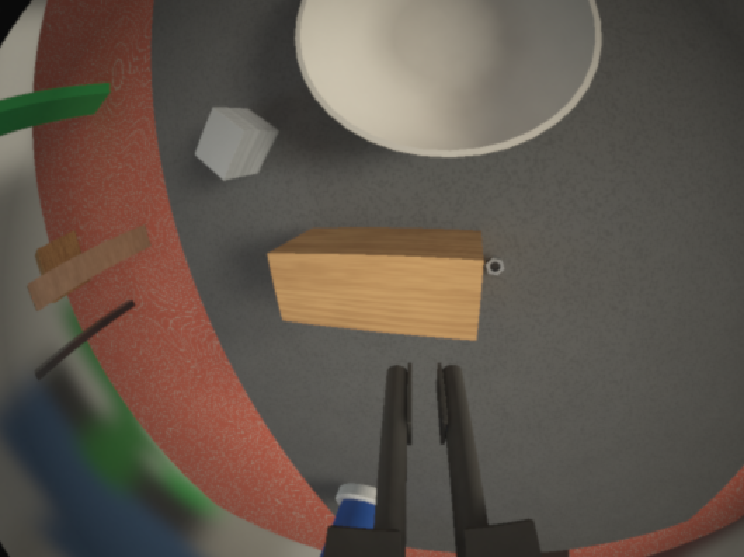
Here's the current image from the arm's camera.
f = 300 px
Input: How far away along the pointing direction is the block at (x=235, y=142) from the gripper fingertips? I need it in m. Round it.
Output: 0.06
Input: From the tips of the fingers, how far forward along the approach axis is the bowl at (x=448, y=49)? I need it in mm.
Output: 71
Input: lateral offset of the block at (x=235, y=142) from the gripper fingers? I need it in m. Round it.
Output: 0.10 to the left
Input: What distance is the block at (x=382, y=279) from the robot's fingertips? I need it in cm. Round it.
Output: 5
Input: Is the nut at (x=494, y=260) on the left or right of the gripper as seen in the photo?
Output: right
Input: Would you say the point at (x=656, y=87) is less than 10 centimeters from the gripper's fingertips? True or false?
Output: False.
